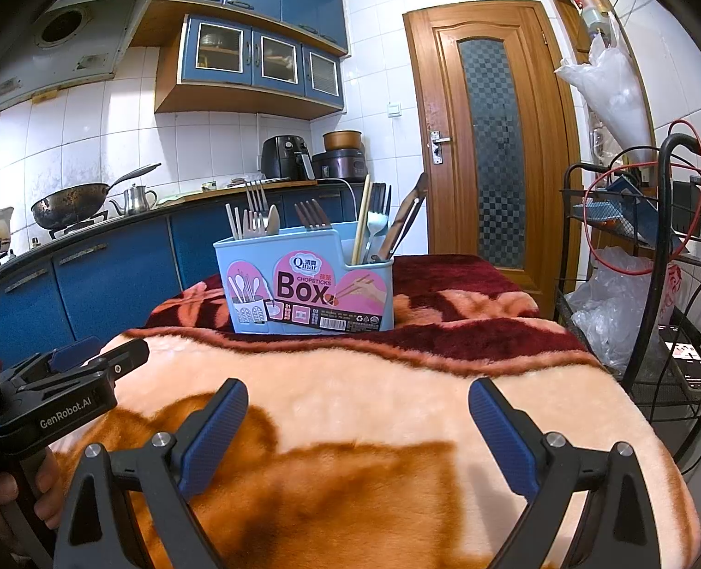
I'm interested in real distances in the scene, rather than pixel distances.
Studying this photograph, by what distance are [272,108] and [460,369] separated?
65.88 inches

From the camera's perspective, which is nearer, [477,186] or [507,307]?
[507,307]

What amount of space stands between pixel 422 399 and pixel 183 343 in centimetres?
26.6

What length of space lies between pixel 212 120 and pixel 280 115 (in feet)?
1.56

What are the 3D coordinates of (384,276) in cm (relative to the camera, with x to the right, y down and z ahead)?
(3.2, -0.8, 26.8)

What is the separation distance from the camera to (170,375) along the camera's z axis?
221 millimetres

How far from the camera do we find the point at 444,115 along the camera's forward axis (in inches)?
47.59

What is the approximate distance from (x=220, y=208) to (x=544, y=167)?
1.42 meters

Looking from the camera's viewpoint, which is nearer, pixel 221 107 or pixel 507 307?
pixel 507 307

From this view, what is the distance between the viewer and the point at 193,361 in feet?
0.80

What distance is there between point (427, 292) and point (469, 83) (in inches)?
54.02

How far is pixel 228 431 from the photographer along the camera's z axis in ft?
0.29

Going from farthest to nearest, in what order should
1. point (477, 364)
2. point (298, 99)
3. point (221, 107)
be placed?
1. point (298, 99)
2. point (221, 107)
3. point (477, 364)

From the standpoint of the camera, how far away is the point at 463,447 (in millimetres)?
130

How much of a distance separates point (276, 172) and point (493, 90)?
3.878ft

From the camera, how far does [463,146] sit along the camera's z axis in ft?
4.02

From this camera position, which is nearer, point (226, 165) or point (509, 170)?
point (509, 170)

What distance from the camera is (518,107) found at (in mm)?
1022

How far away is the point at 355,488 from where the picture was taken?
0.376 ft

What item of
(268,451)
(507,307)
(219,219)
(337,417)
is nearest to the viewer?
(268,451)

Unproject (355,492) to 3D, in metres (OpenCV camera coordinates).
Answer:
(0.002, 0.102, 0.112)

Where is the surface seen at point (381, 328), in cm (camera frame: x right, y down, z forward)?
(3.2, 4.5, 28.5)

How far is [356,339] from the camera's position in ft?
0.87
